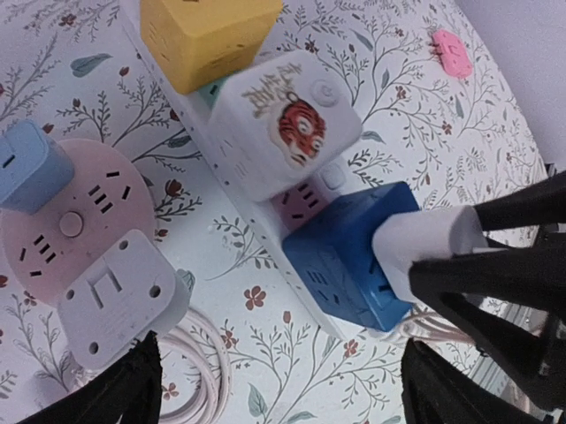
distance from camera to the surface at (215, 90)? A rough figure will do. Reply in plain English.

Relative to the camera, the surface at (215, 90) sits at a depth of 6 inches.

From the camera, how far is the surface at (301, 389)? A rough figure will do. Reply in plain English.

The image puts the surface at (301, 389) at a depth of 8 inches.

Kindly provide the distance between the surface at (301, 389) and the surface at (320, 119). A rough figure will do. Reply in plain English.

From the surface at (301, 389) to the surface at (320, 119) it is 8 inches.

